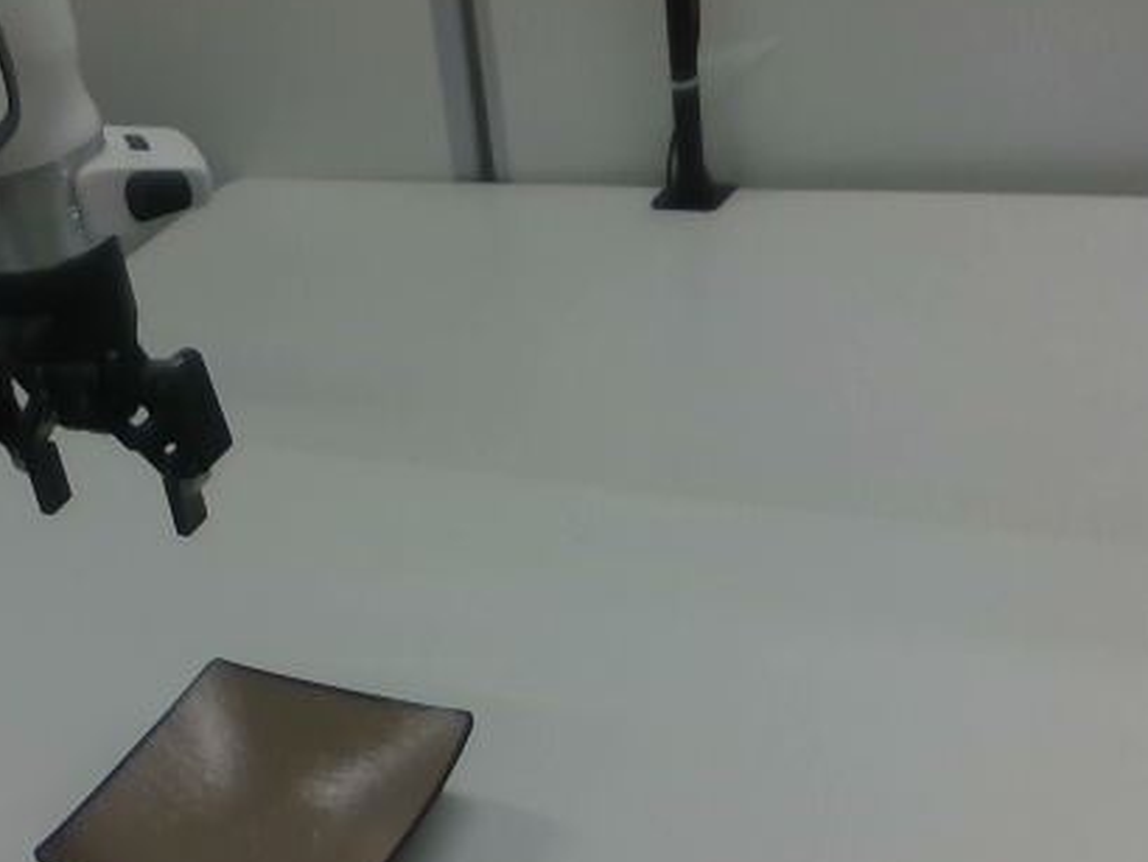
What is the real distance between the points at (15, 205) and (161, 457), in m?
0.154
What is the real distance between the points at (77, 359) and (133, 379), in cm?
3.2
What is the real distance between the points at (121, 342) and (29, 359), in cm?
4.6
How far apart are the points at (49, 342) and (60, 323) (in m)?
0.012
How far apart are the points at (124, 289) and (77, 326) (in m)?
0.034
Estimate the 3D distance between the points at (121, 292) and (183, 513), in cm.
12.2
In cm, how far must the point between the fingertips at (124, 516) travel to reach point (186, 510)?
5.2
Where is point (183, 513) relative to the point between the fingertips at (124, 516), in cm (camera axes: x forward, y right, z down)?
-3.8, 3.6, -0.1
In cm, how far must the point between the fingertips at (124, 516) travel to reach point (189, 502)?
5.7
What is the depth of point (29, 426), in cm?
89.8
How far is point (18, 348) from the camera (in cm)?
83.5
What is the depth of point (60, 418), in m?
0.892
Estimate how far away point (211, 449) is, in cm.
86.7
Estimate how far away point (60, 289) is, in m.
0.815
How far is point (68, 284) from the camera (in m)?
0.815
